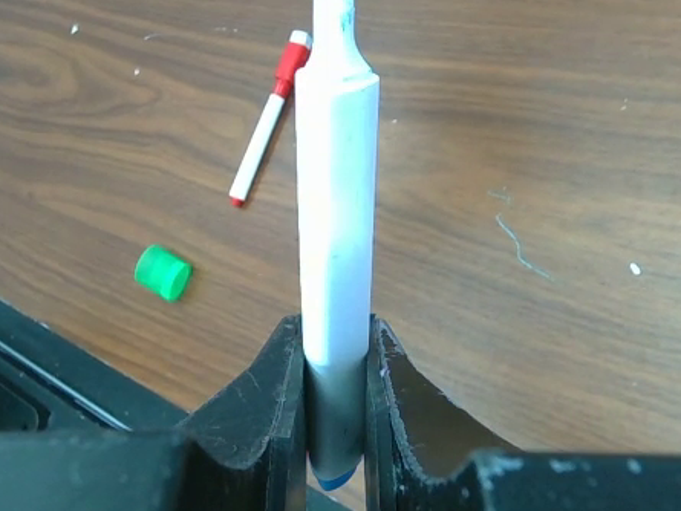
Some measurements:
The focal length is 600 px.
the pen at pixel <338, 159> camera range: 94 millimetres
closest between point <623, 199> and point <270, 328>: point <623, 199>
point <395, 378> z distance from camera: 102 millimetres
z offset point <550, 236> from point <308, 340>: 176 millimetres
